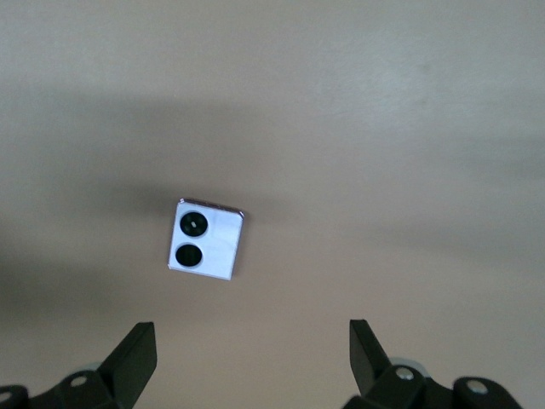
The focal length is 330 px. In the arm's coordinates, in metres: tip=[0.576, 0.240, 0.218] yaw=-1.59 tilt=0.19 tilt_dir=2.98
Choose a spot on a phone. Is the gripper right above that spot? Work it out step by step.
Phone: at (206, 239)
Going straight down, the gripper lands at: (268, 199)
Gap right in the image ≈ -0.071 m
Gap up in the image ≈ -0.042 m
Image right, in the arm's axes = (cos(yaw), sin(yaw)) = (cos(-1.59), sin(-1.59)) = (-0.019, -1.000)
Image up, in the arm's axes = (-sin(yaw), cos(yaw)) = (1.000, -0.019)
Move = gap right × image right + gap up × image up = -0.071 × (-0.019, -1.000) + (-0.042) × (1.000, -0.019) = (-0.041, 0.072) m
Target = tip + move = (0.576, 0.240) + (-0.041, 0.072) = (0.535, 0.312) m
Length of the move = √((-0.041)² + 0.072²) = 0.083 m
Lined up (within 0.02 m)? 0.083 ≥ 0.02, so no
